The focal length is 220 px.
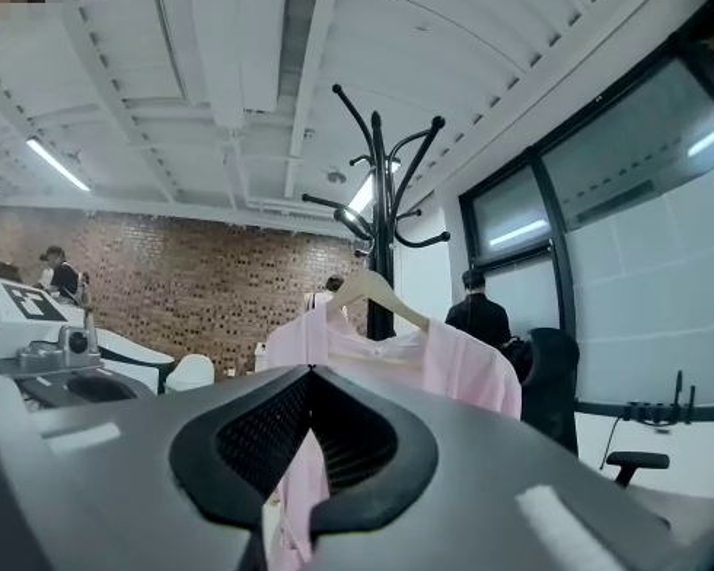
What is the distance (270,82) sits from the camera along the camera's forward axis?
0.962 metres

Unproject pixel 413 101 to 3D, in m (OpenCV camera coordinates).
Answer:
(0.526, -1.484, 1.461)

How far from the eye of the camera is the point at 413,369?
30.7 centimetres

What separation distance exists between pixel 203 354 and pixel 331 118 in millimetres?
3106

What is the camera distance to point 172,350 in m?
2.224

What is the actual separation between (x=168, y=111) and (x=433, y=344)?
2599mm

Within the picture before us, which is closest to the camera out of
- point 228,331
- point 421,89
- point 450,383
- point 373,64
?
point 450,383

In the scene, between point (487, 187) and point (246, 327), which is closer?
point (487, 187)

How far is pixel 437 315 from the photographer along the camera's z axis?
234.8 centimetres

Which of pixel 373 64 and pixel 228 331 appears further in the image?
pixel 228 331

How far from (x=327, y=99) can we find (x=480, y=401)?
2.051 meters

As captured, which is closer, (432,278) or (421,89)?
(421,89)

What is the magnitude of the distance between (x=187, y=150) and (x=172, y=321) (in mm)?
2189

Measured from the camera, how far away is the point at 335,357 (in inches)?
14.80

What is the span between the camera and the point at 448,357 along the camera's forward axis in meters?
0.279

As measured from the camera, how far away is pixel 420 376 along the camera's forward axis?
0.293 meters

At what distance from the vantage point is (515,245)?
1.806 m

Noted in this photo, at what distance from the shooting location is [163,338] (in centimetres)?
219.5

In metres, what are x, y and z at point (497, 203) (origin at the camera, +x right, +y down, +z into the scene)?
(1.499, -0.816, 2.079)

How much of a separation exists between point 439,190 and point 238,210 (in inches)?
103.02

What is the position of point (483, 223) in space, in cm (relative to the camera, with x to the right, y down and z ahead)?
(141.0, -64.9, 227.5)

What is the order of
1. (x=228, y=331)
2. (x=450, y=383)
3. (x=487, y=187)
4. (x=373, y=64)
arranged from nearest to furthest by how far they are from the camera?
(x=450, y=383), (x=373, y=64), (x=487, y=187), (x=228, y=331)

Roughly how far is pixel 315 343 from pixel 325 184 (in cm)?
265.3
